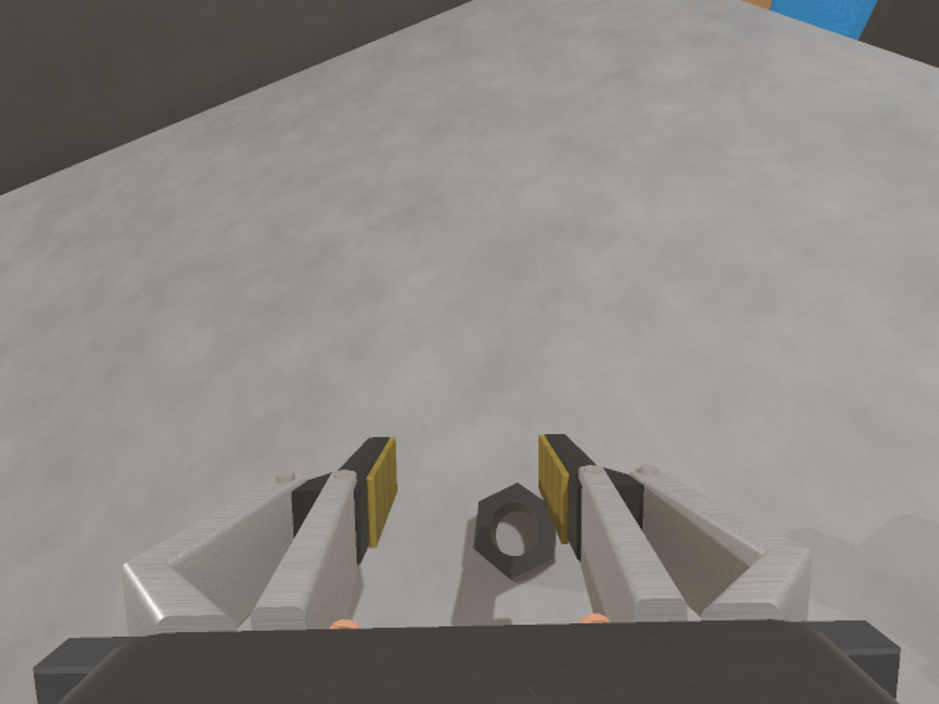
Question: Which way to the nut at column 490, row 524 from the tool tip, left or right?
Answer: Right

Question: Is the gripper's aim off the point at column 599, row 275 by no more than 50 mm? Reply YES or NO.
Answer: NO

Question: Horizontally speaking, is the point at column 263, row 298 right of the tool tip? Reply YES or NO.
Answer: NO

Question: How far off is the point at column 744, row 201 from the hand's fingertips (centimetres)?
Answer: 30 cm

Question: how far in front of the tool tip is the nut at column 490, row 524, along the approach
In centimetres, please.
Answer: 5 cm

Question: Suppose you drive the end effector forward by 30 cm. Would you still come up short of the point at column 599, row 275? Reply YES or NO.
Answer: NO

